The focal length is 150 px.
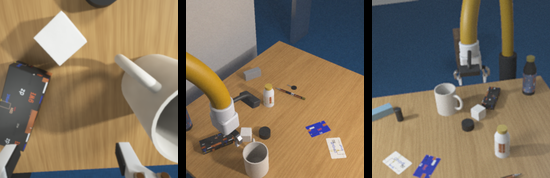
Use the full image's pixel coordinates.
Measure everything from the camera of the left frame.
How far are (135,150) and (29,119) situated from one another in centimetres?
17.4

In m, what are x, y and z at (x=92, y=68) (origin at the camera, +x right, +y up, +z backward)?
(0.004, 0.028, -0.202)

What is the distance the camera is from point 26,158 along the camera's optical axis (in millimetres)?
255

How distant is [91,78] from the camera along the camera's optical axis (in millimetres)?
208

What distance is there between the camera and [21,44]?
186 millimetres

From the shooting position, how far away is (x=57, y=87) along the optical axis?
0.689ft

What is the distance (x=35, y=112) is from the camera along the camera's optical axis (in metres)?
0.193

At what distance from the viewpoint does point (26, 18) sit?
175 mm

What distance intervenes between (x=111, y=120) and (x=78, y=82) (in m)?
0.078

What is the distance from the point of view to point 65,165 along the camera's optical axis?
0.265 meters

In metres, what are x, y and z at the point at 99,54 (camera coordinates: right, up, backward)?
(0.013, 0.044, -0.196)

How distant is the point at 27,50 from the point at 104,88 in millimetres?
115

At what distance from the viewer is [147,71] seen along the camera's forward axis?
160mm
